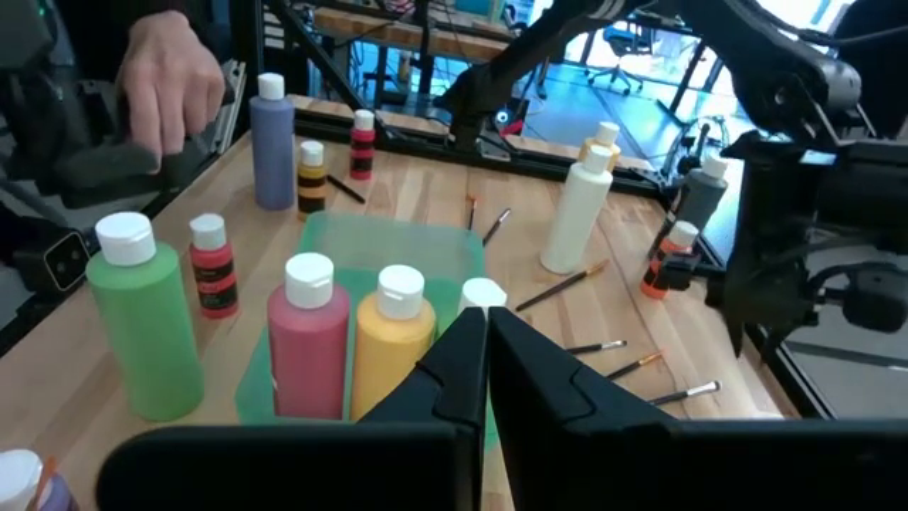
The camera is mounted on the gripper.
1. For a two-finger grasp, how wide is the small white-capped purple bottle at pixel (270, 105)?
The width of the small white-capped purple bottle at pixel (270, 105) is 45 millimeters.
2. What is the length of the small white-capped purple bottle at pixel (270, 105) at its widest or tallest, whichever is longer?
From one end to the other, the small white-capped purple bottle at pixel (270, 105) is roughly 164 millimeters.
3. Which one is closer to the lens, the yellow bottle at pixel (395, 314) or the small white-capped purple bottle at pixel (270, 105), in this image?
Checking the yellow bottle at pixel (395, 314) against the small white-capped purple bottle at pixel (270, 105), the one with less depth is the yellow bottle.
